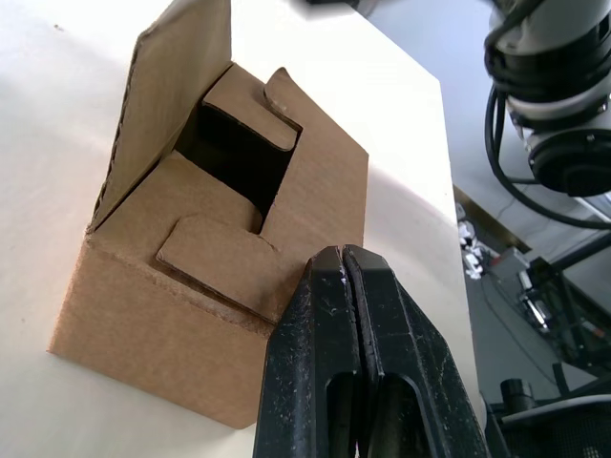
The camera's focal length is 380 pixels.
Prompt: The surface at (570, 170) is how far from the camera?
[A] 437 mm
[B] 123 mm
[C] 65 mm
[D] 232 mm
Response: D

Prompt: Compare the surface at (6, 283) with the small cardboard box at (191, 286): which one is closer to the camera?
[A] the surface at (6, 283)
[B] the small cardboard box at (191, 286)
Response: B

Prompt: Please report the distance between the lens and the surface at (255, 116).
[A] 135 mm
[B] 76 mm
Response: A

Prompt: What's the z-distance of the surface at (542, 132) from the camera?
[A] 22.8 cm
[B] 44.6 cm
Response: A

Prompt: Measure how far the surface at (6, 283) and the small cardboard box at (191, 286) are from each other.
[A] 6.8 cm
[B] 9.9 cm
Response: A

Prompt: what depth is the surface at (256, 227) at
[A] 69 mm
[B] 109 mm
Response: B

